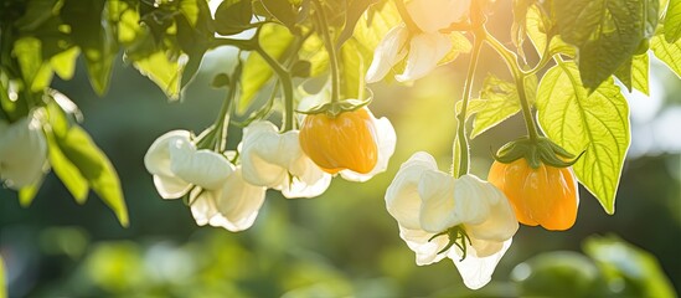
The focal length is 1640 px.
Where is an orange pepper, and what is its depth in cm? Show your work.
Location: (538, 193)
Endpoints: (491, 167), (576, 214)
Size in the image = √((576 − 491)² + (214 − 167)²) = 97 px
Actual size ≈ 4.4 cm
Distance from the camera = focal length × actual size / size in the image = 1640 × 4.4 / 97 = 74.4 cm
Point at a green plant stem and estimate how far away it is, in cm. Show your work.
Location: (464, 109)
Endpoints: (458, 176), (475, 35)
Size in the image = √((475 − 458)² + (176 − 35)²) = 142 px
Actual size ≈ 6.6 cm
Distance from the camera = focal length × actual size / size in the image = 1640 × 6.6 / 142 = 76.2 cm
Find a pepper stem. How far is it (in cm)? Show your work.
Location: (519, 82)
Endpoints: (489, 34), (537, 138)
Size in the image = √((537 − 489)² + (138 − 34)²) = 115 px
Actual size ≈ 5.4 cm
Distance from the camera = focal length × actual size / size in the image = 1640 × 5.4 / 115 = 77.0 cm
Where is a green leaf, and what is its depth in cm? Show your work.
Location: (587, 128)
Endpoints: (557, 65), (614, 210)
Size in the image = √((614 − 557)² + (210 − 65)²) = 156 px
Actual size ≈ 7.5 cm
Distance from the camera = focal length × actual size / size in the image = 1640 × 7.5 / 156 = 78.8 cm
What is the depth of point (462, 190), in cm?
74.1
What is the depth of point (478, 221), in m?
0.736
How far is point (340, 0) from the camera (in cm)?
80.0
